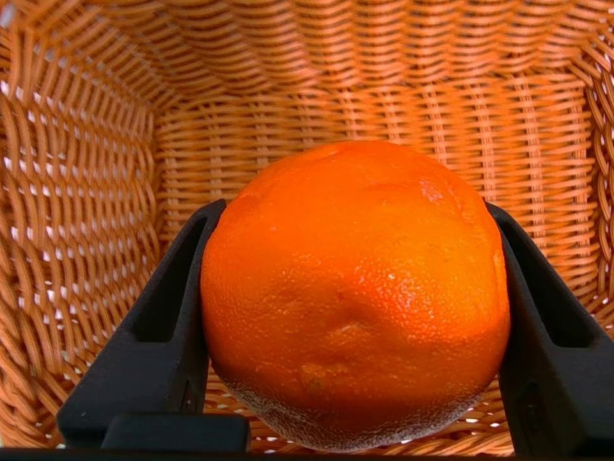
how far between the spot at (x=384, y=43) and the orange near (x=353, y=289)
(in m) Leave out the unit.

0.156

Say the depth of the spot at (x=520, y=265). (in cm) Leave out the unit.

9.8

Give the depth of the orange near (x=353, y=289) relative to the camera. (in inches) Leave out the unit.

2.9

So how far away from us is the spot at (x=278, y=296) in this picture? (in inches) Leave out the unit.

3.1

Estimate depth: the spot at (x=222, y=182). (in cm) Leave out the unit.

21.8

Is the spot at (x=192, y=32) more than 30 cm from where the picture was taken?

No.

